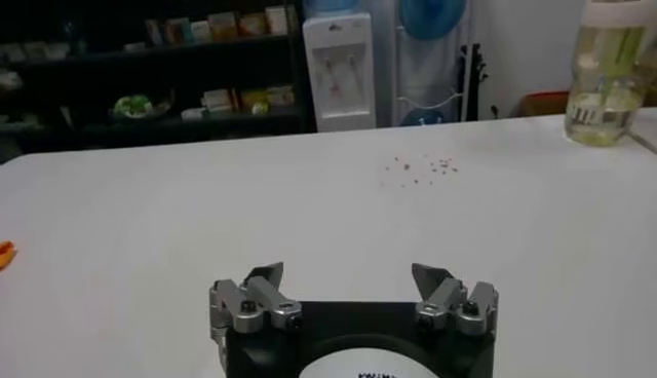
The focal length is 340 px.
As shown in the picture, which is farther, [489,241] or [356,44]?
[356,44]

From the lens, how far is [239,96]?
1.957 metres

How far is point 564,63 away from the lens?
1770mm

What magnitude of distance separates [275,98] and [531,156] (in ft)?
5.229

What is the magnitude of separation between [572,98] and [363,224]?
1.250ft

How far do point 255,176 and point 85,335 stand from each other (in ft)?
1.009

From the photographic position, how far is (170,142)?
7.151ft

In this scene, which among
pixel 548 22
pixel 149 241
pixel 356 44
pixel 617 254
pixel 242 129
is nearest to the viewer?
pixel 617 254

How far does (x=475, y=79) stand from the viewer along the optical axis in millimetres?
1776

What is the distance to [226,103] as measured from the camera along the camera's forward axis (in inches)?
76.46

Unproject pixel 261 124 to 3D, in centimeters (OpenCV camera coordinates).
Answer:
(-43.3, -42.8, 208.1)

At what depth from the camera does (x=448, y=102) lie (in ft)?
5.382

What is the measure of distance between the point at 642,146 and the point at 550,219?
9.45 inches

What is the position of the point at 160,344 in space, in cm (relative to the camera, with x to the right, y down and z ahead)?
(-16.1, 14.2, 31.6)

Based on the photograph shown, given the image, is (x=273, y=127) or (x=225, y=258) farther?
(x=273, y=127)

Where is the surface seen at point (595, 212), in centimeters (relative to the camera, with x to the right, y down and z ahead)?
(30.8, 2.1, 39.0)

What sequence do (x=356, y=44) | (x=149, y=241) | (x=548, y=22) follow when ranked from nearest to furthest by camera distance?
(x=149, y=241), (x=356, y=44), (x=548, y=22)

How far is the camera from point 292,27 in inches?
61.33

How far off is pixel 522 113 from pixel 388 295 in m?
1.905

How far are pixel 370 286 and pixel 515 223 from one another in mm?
192

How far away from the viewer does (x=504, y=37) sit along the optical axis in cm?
173.0

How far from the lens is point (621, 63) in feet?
1.436

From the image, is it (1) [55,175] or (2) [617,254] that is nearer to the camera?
(2) [617,254]
